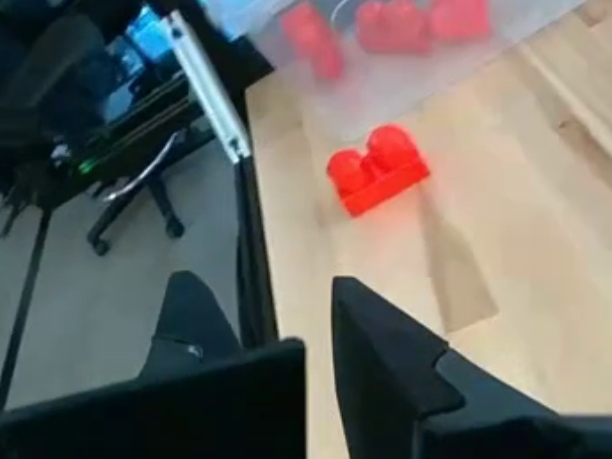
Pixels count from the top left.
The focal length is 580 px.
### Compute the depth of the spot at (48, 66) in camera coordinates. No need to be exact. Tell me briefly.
Looking through the camera, the spot at (48, 66) is about 1785 millimetres away.

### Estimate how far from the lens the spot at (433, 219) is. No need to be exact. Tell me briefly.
In this image, the depth of the spot at (433, 219) is roughly 374 millimetres.

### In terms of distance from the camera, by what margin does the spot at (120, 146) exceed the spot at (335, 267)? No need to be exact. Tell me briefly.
In this image, the spot at (120, 146) is behind the spot at (335, 267) by roughly 246 millimetres.

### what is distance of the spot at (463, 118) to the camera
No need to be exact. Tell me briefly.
The estimated depth of the spot at (463, 118) from the camera is 411 millimetres.

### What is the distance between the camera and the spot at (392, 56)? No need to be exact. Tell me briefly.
In camera coordinates, the spot at (392, 56) has a depth of 406 millimetres.

